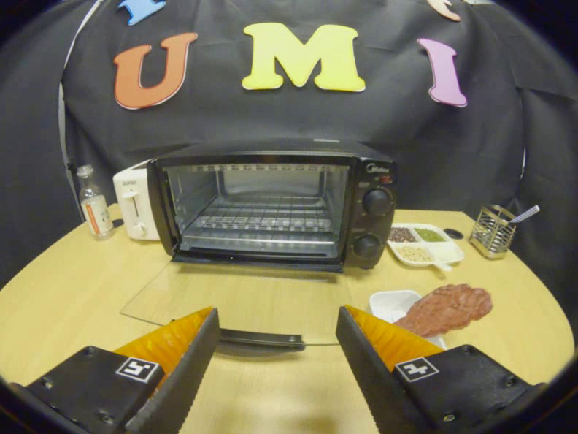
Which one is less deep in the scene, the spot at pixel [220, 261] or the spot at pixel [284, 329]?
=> spot at pixel [284, 329]
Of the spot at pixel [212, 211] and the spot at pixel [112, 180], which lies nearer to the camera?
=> spot at pixel [212, 211]
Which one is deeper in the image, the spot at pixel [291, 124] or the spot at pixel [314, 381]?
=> spot at pixel [291, 124]
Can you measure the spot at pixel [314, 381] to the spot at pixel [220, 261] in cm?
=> 24.4
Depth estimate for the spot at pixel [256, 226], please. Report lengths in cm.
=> 42.5
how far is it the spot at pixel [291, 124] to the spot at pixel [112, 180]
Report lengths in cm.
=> 64.3
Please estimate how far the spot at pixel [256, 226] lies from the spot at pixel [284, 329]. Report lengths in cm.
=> 22.4
